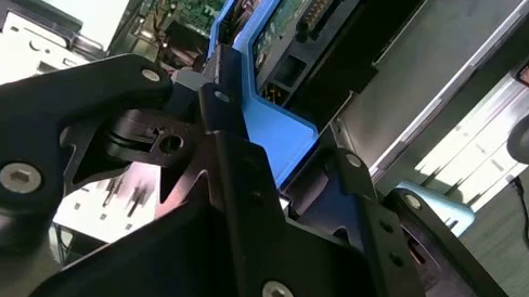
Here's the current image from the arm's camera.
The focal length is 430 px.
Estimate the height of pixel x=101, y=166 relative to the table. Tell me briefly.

It's 36.8 cm up.

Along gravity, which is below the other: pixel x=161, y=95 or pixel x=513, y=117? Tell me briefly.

Pixel x=513, y=117 is lower.

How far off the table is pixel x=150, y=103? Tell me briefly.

Its height is 36.3 cm.

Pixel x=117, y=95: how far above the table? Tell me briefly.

Its height is 36.9 cm.

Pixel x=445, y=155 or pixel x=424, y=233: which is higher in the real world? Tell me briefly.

Pixel x=424, y=233 is higher.

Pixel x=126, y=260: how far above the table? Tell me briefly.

Its height is 40.8 cm.

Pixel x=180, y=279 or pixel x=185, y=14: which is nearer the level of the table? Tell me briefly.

Pixel x=185, y=14 is lower.

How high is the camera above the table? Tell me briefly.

It's 45.3 cm up.

